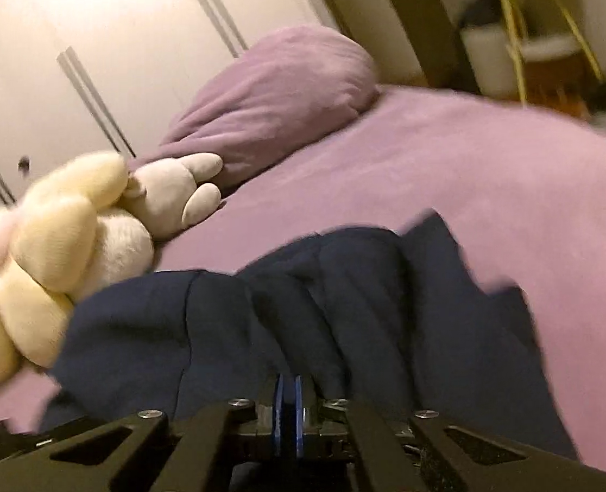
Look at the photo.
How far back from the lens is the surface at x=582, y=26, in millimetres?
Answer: 1344 mm
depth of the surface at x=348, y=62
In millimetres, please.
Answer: 745 mm
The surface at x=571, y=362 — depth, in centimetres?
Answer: 15.5 cm
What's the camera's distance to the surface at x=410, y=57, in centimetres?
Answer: 344.0 cm
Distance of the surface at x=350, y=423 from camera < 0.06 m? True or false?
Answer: false
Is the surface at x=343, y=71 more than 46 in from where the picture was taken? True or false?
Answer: false
